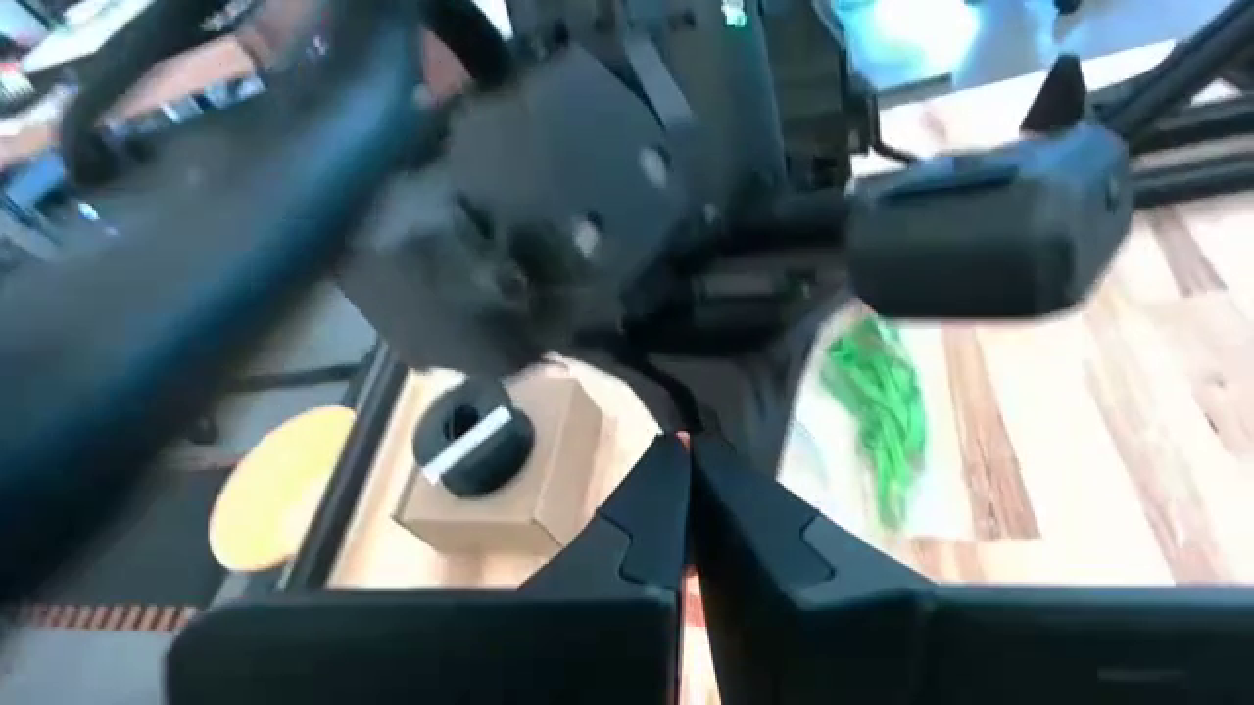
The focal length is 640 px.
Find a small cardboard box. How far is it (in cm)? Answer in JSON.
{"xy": [530, 517], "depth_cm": 36.6}
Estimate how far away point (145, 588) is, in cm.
171.1
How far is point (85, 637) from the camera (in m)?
1.676
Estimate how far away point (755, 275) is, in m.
0.144
